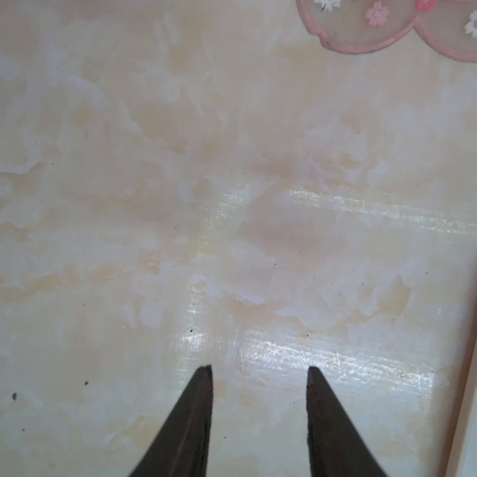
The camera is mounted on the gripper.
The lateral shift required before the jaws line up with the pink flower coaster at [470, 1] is 10 centimeters right.
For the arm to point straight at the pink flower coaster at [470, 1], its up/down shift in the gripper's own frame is 11 centimeters up.
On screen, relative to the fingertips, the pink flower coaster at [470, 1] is higher.
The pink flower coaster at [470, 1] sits 14 centimeters from the camera.
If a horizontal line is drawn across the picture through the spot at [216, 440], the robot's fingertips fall above it.
